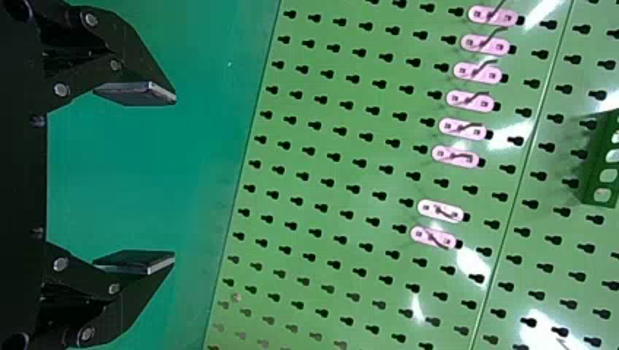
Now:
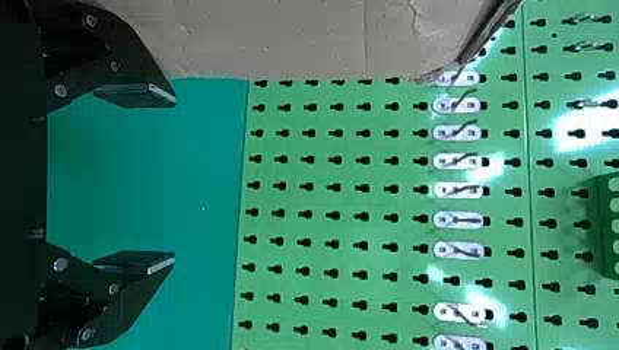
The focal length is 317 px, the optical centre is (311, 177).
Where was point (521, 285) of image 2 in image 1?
[503, 197]
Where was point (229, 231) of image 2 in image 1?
[249, 101]
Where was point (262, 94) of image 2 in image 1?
out of view
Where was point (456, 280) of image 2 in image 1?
[445, 183]
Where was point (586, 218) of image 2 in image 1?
[585, 148]
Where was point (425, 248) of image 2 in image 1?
[424, 150]
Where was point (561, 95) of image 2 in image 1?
[606, 21]
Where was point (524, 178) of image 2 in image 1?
[538, 101]
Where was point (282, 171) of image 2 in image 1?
[307, 56]
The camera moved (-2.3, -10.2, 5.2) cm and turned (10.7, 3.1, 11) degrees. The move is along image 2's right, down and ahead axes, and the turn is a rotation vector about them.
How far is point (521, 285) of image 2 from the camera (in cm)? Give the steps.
Match in image 1: (503, 197)
Lens distortion: small
Corrected for the turn = (503, 197) rotated by (-10.7, -3.1, -11) degrees = (489, 220)
Parallax in y = 220 - 285 = -65 px
Pixels from centre = 220 - 177 = 43 px
Depth = (focal length * move down - pixels from centre * move ahead) / parallax = (317 * (-10.2) - 43 * 5.2) / (-65) = (-3233.4 - 223.6) / (-65) = -3457 / (-65) = 53.2 cm
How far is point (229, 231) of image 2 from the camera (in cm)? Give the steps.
Match in image 1: (249, 101)
Lens distortion: small
Corrected for the turn = (249, 101) rotated by (-10.7, -3.1, -11) degrees = (225, 175)
Parallax in y = 175 - 231 = -56 px
Pixels from centre = 175 - 177 = -2 px
Depth = (focal length * move down - pixels from centre * move ahead) / parallax = (317 * (-10.2) - (-2) * 5.2) / (-56) = (-3233.4 - (-10.4)) / (-56) = -3223 / (-56) = 57.6 cm
